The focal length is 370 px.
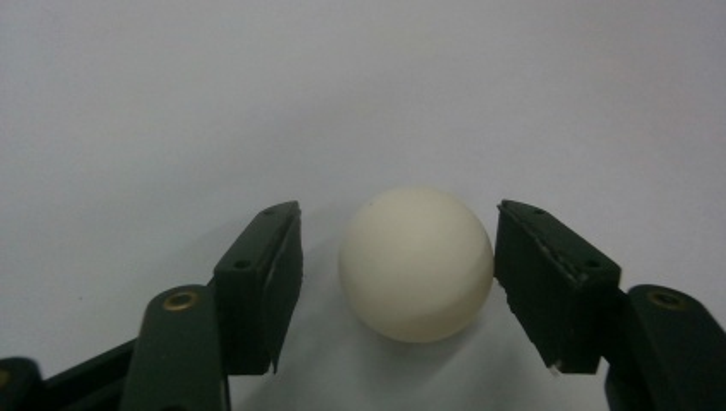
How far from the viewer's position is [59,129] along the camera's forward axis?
0.435ft

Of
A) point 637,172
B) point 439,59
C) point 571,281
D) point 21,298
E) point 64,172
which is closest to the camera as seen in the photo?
point 571,281

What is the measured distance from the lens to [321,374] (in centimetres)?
10.0

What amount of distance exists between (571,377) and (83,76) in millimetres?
204

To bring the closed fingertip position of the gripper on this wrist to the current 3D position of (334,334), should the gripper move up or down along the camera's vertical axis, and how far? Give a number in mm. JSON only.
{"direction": "down", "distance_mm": 29}

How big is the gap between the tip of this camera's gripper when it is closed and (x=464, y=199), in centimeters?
3.7

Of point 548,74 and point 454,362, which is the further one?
point 548,74

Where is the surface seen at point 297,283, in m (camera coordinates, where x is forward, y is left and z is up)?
(0.098, 0.017, -0.021)

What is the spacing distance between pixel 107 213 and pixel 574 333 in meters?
0.132

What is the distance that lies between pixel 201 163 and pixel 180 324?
8.6 centimetres

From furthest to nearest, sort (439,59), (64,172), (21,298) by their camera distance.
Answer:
(439,59), (64,172), (21,298)

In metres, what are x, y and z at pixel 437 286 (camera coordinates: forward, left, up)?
(0.083, -0.017, -0.018)

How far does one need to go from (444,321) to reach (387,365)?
27 mm

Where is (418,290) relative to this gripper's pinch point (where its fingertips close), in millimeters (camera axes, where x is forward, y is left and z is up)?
(-31, -3, -11)

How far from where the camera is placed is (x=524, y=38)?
200 mm

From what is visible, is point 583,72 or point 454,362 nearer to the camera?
point 454,362

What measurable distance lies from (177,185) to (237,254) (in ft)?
0.233

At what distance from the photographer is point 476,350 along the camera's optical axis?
10.8 centimetres

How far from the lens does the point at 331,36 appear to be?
7.10 inches

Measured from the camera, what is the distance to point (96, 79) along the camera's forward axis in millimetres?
147

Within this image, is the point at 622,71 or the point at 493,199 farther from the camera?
the point at 622,71

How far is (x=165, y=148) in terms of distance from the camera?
134 millimetres

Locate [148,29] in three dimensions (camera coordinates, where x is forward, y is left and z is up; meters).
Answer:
(0.167, 0.098, 0.080)

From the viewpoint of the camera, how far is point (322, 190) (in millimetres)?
132

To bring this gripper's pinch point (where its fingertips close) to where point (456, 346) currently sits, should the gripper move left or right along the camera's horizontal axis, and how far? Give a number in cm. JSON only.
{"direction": "right", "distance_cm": 1.8}

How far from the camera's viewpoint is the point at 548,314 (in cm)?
7.2

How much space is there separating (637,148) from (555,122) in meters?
0.037
